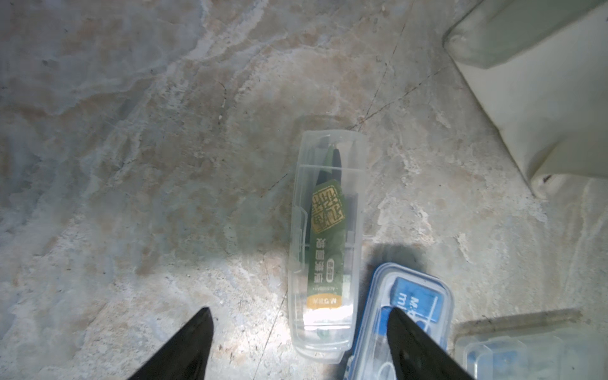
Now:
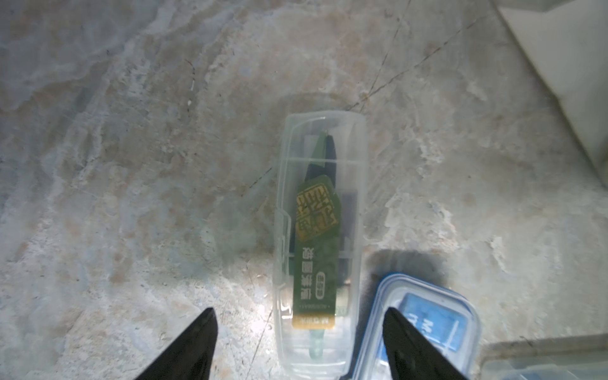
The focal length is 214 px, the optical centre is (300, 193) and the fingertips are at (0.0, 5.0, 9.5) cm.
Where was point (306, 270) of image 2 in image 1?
[318, 258]
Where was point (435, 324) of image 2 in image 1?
[420, 300]
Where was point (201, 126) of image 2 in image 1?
[230, 137]
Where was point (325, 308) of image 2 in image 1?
[334, 290]
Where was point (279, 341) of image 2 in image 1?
[293, 323]
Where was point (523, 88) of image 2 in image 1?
[475, 120]
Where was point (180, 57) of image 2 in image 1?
[214, 80]
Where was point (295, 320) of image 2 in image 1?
[309, 301]
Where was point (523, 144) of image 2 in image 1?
[477, 162]
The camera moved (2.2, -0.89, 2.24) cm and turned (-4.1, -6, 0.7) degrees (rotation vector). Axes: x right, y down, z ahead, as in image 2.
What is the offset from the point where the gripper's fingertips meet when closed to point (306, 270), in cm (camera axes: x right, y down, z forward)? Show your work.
Match in image 1: (318, 258)
Lens distortion: small
Corrected for the turn = (318, 258) rotated by (4.1, 6, -0.7) degrees = (341, 242)
Shift in x = 341 − 306 = 35 px
Pixels from centre = 341 − 300 = 41 px
Depth = (focal length × move right − pixels from centre × move ahead) ÷ shift = (214 × 2.2 − 41 × 2.24) ÷ 35 = (470.8 − 91.84) ÷ 35 = 378.96 ÷ 35 = 10.8 cm
Right of the camera ≈ 0.3 cm
Down from the camera ≈ 3.6 cm
Offset = (right, down, depth) − fingertips = (0.3, 3.6, 10.8) − (0.0, 5.0, 9.5) = (0.3, -1.4, 1.3) cm
Is that point where the fingertips would close? no
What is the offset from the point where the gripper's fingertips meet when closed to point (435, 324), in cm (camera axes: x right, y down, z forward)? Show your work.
Match in image 1: (420, 300)
Lens distortion: small
Corrected for the turn = (420, 300) rotated by (4.1, 6, -0.7) degrees = (448, 286)
Shift in y = 286 − 324 = -38 px
Pixels from centre = 286 − 193 = 93 px
Depth = (focal length × move down − pixels from centre × move ahead) ÷ shift = (214 × (-0.89) − 93 × 2.24) ÷ (-38) = (-190.46 − 208.32) ÷ (-38) = -398.78 ÷ (-38) = 10.5 cm
Right of the camera ≈ 6.7 cm
Down from the camera ≈ 6.0 cm
Offset = (right, down, depth) − fingertips = (6.7, 6.0, 10.5) − (0.0, 5.0, 9.5) = (6.7, 1.0, 1.0) cm
Is that point where the fingertips would close? no
